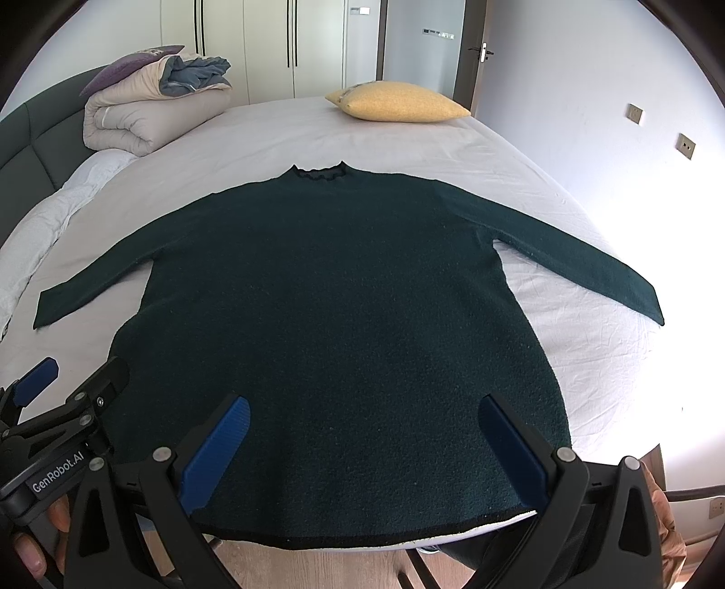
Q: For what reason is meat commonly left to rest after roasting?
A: Resting allows the juices to redistribute, so that the meat stays moist when it is carved.
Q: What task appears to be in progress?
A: Possibly folding a garment
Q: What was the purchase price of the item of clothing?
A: The price cannot be determined from the photo.
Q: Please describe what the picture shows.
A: A dark long-sleeved top is spread flat on a bed with pale bedding in a bedroom, with black gripper jaws bearing blue pads in the foreground.
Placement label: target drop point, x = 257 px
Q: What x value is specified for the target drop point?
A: 257 px
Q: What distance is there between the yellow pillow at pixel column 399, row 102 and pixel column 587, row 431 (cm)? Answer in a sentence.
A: The distance of the yellow pillow at pixel column 399, row 102 from pixel column 587, row 431 is about 87.8cm.
